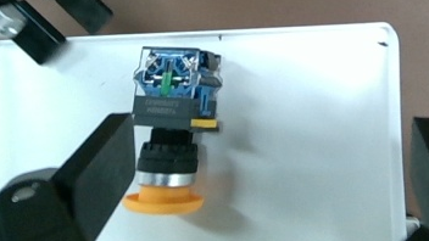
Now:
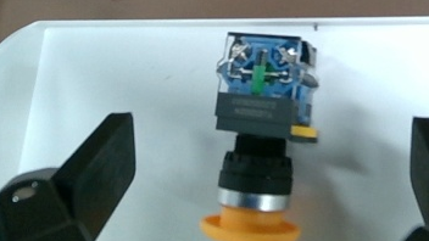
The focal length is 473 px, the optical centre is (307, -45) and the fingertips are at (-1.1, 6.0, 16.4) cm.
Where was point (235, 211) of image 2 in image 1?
[149, 188]
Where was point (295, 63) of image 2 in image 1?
[194, 70]
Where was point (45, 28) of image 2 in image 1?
out of view
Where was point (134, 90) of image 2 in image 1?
[75, 95]
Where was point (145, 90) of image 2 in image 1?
[84, 95]
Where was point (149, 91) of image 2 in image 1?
[87, 96]
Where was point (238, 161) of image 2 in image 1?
[150, 149]
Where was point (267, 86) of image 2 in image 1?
[172, 88]
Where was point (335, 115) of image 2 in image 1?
[236, 108]
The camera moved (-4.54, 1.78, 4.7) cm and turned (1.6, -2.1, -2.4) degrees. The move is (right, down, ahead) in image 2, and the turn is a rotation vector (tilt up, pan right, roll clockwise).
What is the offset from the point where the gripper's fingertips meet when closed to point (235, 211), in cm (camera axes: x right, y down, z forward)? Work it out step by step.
Same point in image 1: (149, 188)
Lens distortion: small
Corrected for the turn = (149, 188) rotated by (-1.6, 2.1, 2.4) degrees = (156, 195)
Shift in x = 156 - 235 = -79 px
Pixels from centre = 156 - 307 = -151 px
Depth = (focal length * move right - pixels from centre * move ahead) / shift = (473 * (-4.54) - (-151) * 4.7) / (-79) = (-2147.42 - (-709.7)) / (-79) = -1437.72 / (-79) = 18.2 cm
Right of the camera = (x - centre x) * depth / focal length = (235 - 307) * 18.2 / 473 = -2.8 cm
Down from the camera = (y - centre y) * depth / focal length = (211 - (-45)) * 18.2 / 473 = 9.9 cm
Offset = (right, down, depth) - fingertips = (-2.8, 9.9, 18.2) - (-1.1, 6.0, 16.4) = (-1.7, 3.9, 1.8) cm
Between the fingers? no
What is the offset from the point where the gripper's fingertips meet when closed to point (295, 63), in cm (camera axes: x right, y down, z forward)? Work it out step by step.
Same point in image 1: (194, 70)
Lens distortion: small
Corrected for the turn = (194, 70) rotated by (-1.6, 2.1, 2.4) degrees = (206, 79)
Shift in x = 206 - 295 = -89 px
Pixels from centre = 206 - 307 = -101 px
Depth = (focal length * move right - pixels from centre * move ahead) / shift = (473 * (-4.54) - (-101) * 4.7) / (-89) = (-2147.42 - (-474.7)) / (-89) = -1672.72 / (-89) = 18.8 cm
Right of the camera = (x - centre x) * depth / focal length = (295 - 307) * 18.8 / 473 = -0.5 cm
Down from the camera = (y - centre y) * depth / focal length = (63 - (-45)) * 18.8 / 473 = 4.3 cm
Offset = (right, down, depth) - fingertips = (-0.5, 4.3, 18.8) - (-1.1, 6.0, 16.4) = (0.6, -1.7, 2.4) cm
Between the fingers? no
